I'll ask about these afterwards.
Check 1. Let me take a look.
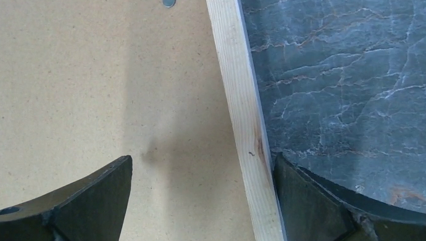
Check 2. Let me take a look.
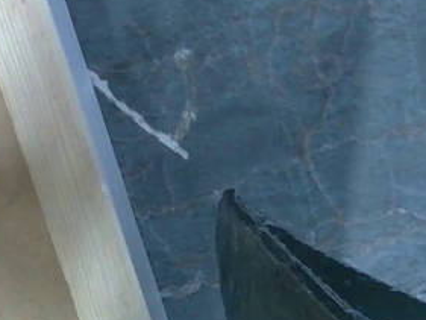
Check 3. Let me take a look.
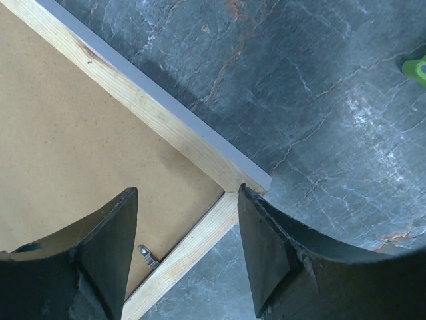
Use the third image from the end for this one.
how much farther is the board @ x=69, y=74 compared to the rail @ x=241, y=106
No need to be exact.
35 millimetres
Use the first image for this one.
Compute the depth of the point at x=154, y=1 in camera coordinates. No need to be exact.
163 millimetres
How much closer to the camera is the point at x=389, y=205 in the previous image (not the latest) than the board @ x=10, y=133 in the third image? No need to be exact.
50 millimetres
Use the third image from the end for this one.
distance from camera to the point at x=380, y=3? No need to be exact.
136 millimetres
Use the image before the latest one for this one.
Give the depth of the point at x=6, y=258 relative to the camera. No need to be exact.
152 millimetres
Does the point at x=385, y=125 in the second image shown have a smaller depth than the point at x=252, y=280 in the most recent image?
no
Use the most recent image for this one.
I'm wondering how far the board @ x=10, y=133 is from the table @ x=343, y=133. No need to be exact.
230 millimetres
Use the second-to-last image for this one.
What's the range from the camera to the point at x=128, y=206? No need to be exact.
156 millimetres
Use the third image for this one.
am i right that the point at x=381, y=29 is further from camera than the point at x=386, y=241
no
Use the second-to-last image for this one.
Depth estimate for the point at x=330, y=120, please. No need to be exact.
155 millimetres
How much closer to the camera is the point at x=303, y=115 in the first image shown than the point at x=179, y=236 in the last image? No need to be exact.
40 millimetres
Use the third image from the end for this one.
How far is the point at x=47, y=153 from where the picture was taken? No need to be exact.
194 millimetres
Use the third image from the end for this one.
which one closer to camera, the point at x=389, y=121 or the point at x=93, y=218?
the point at x=93, y=218
